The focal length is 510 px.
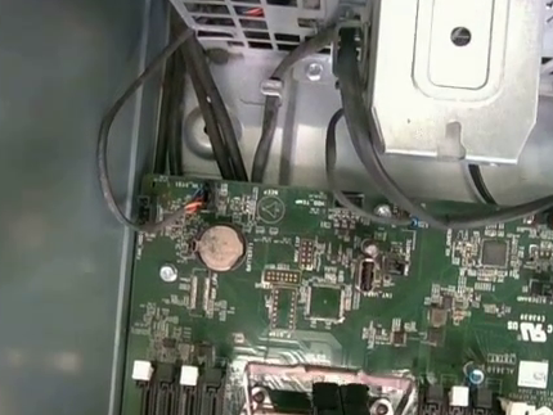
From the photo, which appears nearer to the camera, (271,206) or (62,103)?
(62,103)

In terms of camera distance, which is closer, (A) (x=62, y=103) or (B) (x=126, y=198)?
(A) (x=62, y=103)

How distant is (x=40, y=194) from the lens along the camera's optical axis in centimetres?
15.6

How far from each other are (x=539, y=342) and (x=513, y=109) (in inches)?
5.06

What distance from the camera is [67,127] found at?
0.170 m

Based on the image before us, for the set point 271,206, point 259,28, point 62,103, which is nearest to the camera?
point 62,103

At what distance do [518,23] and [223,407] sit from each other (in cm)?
19.4

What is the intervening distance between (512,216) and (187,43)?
16.4cm

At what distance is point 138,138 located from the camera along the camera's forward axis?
0.760 feet

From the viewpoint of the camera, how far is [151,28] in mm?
230

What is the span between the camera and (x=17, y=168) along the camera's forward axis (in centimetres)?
14.2

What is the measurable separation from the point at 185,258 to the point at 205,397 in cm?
6.3

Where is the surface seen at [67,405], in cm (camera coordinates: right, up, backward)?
(-7.6, -7.2, -18.9)

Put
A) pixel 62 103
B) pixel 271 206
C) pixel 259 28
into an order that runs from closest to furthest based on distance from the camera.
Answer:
pixel 62 103 → pixel 259 28 → pixel 271 206

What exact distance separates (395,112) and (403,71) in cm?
1.2

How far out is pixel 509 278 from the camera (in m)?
0.224

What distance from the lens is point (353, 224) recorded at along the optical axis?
22.9 centimetres

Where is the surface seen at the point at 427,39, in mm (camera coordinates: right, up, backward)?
(44, 49, -146)

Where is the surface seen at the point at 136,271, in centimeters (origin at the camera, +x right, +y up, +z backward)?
(-6.3, -2.9, -23.7)

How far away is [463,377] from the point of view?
22.4cm

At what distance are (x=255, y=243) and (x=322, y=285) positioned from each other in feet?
0.117

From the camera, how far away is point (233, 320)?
0.233 metres

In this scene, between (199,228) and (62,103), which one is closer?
(62,103)
